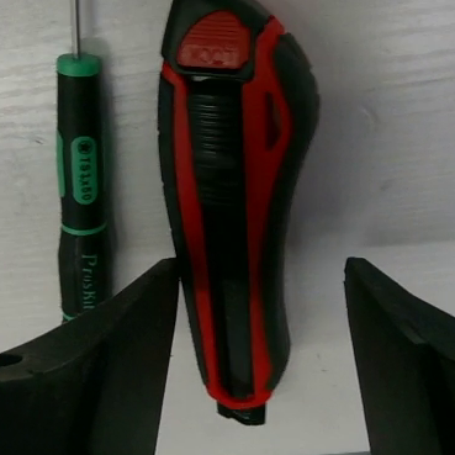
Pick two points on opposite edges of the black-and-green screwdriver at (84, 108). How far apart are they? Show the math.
Real size ≈ 1.0 cm
Opposite edges: (59, 108), (101, 108)
Apparent size = 101 − 59 = 42 px
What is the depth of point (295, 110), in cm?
11.5
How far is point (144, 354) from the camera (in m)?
0.107
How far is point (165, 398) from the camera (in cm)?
20.3
